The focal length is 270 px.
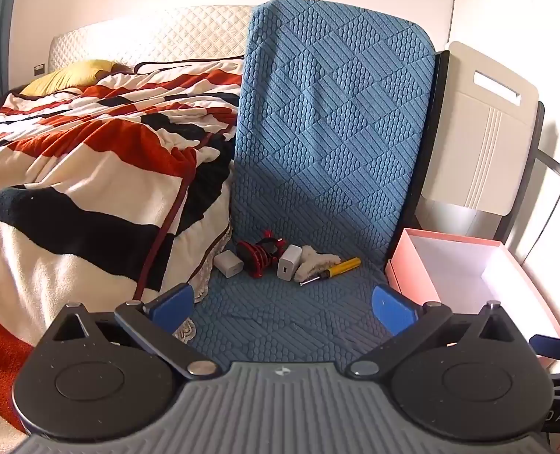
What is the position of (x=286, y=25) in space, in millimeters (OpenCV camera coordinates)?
(11, -370, 408)

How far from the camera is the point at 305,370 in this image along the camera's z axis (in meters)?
0.062

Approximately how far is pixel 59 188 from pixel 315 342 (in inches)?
18.17

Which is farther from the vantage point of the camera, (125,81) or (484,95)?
(125,81)

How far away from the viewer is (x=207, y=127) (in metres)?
0.636

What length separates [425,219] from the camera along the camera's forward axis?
54.92 inches

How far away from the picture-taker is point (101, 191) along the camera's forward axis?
1.122ft

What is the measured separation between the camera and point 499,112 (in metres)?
0.418

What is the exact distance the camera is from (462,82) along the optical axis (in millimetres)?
404

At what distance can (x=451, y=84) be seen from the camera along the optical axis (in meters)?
0.409

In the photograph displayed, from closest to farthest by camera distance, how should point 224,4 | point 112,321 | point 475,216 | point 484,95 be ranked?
1. point 112,321
2. point 484,95
3. point 475,216
4. point 224,4

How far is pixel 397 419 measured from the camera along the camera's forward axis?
4.3cm

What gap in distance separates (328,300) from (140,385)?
1.607ft

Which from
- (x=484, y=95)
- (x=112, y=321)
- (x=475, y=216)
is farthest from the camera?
(x=475, y=216)

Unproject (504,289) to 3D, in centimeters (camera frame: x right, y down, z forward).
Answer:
(54.8, 15.7, 49.8)

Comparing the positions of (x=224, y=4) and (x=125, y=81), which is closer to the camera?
(x=125, y=81)

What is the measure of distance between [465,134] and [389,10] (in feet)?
3.786

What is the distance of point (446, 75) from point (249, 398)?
57.4 cm

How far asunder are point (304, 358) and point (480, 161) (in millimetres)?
536

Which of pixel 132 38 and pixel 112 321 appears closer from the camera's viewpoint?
pixel 112 321

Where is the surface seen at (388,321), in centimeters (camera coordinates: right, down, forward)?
(5.2, 4.5, 12.0)

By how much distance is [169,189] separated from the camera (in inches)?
15.72

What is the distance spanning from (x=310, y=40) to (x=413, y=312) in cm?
49.3
